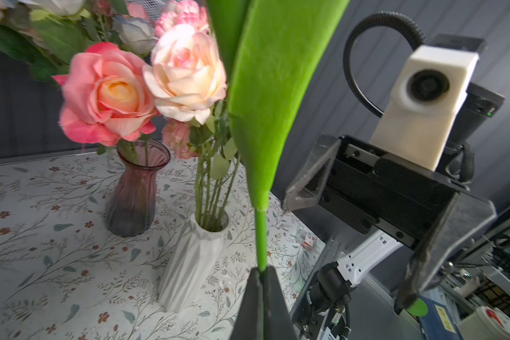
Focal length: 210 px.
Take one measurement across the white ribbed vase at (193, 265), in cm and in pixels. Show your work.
Physical size: about 7.2 cm
Edges: (172, 256), (209, 272)
Size in pixels = sqrt((209 - 172)^2 + (272 - 256)^2) = 40 px
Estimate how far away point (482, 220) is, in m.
0.118
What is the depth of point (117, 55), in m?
0.175
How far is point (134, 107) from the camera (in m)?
0.183
